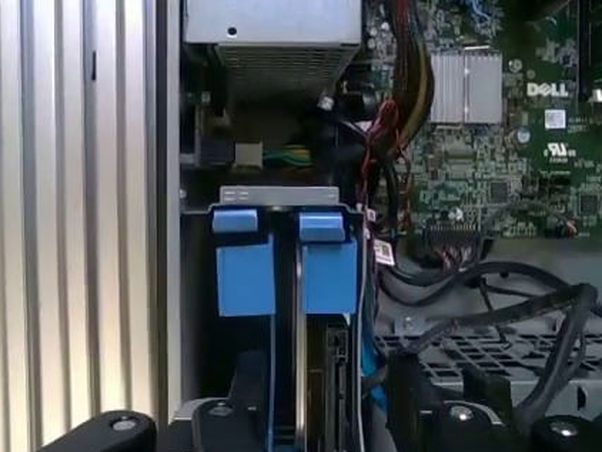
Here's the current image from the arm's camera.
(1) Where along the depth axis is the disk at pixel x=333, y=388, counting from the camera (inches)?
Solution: The depth is 8.7 inches.
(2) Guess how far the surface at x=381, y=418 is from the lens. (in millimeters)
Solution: Approximately 236 millimeters.
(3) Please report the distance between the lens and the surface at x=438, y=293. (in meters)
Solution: 0.363 meters from the camera.
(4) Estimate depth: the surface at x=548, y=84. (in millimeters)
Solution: The depth is 352 millimeters.
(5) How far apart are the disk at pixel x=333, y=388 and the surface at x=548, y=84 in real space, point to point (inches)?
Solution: Looks like 9.6 inches.
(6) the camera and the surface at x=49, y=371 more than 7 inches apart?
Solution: Yes
